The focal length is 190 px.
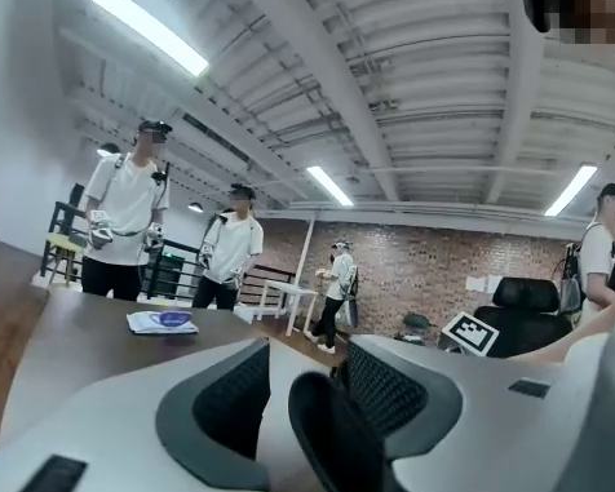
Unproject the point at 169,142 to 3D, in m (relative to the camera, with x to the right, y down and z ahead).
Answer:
(-2.886, -2.129, 3.241)

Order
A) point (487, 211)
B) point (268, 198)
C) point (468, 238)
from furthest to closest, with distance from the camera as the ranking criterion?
1. point (268, 198)
2. point (468, 238)
3. point (487, 211)

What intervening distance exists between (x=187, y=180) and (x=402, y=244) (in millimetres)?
5666

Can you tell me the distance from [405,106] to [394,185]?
1.398 m

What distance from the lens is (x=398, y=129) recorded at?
2081mm

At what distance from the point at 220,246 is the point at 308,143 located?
2.211 metres

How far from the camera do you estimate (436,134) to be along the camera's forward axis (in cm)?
193.2

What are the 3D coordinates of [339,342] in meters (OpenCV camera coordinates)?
(0.557, 1.722, 3.246)

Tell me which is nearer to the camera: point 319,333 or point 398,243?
point 319,333

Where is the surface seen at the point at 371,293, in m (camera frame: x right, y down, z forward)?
(1.248, 0.945, 3.669)

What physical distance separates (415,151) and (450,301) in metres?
2.499

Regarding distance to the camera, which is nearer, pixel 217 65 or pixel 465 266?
pixel 217 65

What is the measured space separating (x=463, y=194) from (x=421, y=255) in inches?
53.37

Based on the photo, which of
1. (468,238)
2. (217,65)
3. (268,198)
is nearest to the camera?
(217,65)

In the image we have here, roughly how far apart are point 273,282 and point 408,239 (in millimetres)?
2720

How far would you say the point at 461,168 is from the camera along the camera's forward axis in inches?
74.99

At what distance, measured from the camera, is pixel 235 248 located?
1586mm

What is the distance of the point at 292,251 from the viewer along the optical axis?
16.215 feet

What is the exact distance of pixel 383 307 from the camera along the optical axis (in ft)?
11.399

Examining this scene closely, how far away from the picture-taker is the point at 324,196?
4451 mm

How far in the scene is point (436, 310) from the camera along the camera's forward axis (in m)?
2.932

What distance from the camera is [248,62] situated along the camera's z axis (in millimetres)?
1535

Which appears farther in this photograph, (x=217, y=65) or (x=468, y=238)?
(x=468, y=238)
